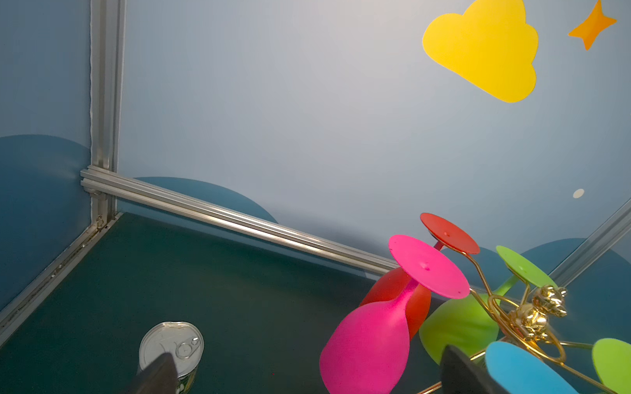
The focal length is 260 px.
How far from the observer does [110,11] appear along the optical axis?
0.40 meters

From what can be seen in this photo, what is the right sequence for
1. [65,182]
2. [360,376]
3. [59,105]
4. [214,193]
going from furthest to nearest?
[214,193] > [65,182] > [59,105] > [360,376]

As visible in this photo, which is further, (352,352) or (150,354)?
(150,354)

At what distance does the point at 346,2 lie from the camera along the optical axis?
1.419 feet

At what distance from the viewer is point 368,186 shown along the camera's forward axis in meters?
0.59

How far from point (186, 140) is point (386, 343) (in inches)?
18.40

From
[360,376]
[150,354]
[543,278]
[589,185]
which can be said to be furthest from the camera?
[589,185]

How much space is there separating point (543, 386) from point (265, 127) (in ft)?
1.57

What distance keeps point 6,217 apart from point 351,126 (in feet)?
1.77

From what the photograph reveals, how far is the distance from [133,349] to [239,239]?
0.921 feet

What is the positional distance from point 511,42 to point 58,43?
0.71m

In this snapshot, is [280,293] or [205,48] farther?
[280,293]

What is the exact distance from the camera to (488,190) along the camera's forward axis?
633 millimetres

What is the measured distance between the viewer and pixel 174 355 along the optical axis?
29.9 cm

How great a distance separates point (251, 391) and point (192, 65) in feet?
1.59

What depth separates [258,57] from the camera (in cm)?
45.3

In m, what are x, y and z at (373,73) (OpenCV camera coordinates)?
(0.103, -0.204, 0.486)

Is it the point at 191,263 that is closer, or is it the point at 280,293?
the point at 191,263

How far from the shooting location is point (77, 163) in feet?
1.46

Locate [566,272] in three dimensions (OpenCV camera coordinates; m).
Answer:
(0.708, 0.200, 0.761)

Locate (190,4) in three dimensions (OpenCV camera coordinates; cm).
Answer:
(-19.1, -27.3, 40.9)

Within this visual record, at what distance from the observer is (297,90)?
1.588ft

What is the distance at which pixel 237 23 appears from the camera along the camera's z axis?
1.402 ft
